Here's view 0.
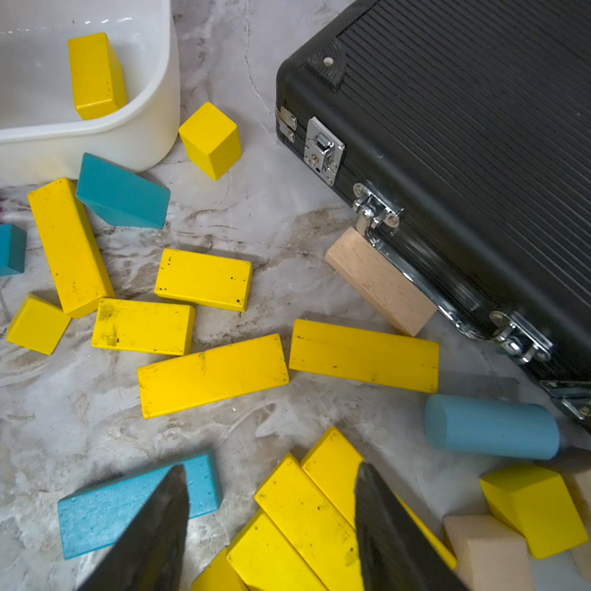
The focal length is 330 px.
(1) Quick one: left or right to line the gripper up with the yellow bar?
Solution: Left.
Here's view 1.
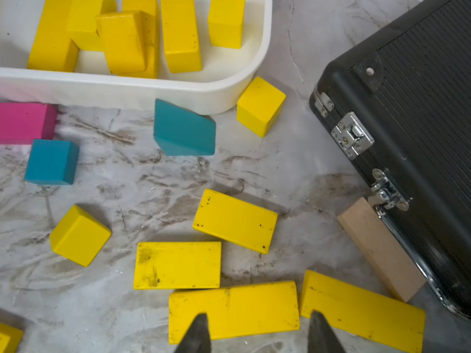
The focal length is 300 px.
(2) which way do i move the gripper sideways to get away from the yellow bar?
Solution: Left.
